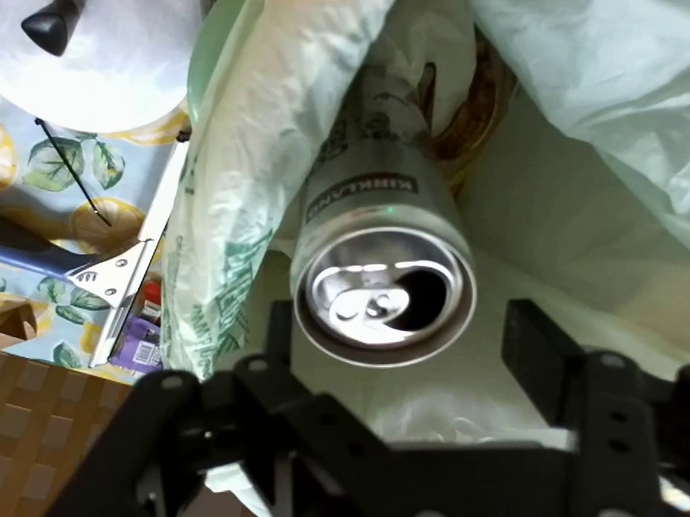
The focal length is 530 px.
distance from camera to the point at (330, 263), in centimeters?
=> 15.7
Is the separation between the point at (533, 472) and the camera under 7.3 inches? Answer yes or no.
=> Yes
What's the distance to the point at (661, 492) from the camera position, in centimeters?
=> 7.8
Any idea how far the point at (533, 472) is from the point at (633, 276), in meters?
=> 0.152
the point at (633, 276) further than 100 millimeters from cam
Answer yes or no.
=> Yes
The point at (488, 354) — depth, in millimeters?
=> 254
